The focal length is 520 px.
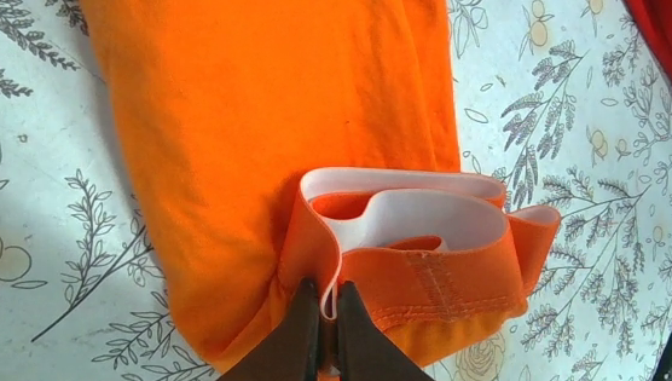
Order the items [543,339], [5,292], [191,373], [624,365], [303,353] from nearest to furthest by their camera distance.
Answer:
1. [303,353]
2. [5,292]
3. [191,373]
4. [543,339]
5. [624,365]

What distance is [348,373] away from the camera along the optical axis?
0.08m

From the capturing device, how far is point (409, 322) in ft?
0.49

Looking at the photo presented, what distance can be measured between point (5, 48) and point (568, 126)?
216 millimetres

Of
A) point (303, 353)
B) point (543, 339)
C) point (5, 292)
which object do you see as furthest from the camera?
point (543, 339)

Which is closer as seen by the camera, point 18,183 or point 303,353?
point 303,353

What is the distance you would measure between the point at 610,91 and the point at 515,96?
70mm

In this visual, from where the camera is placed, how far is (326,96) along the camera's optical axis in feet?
0.53

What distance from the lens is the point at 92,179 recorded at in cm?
13.6

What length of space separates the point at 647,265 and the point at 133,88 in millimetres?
260

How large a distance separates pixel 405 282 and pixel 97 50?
100 millimetres

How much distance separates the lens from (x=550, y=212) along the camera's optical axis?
0.477ft

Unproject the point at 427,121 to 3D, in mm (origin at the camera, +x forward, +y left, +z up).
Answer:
(173, -30, 22)

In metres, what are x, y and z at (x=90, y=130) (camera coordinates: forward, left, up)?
(0.137, 0.064, 0.016)

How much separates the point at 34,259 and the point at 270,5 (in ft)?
0.30

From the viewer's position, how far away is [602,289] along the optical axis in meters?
0.24

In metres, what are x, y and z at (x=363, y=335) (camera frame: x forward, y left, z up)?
(0.099, -0.005, -0.028)

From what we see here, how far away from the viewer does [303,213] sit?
0.444 feet

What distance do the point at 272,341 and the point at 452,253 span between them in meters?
0.06

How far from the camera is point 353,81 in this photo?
16.7cm

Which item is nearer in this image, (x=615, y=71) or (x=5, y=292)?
(x=5, y=292)

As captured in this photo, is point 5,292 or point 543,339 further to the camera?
point 543,339

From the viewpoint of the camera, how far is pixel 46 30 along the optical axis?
0.13m
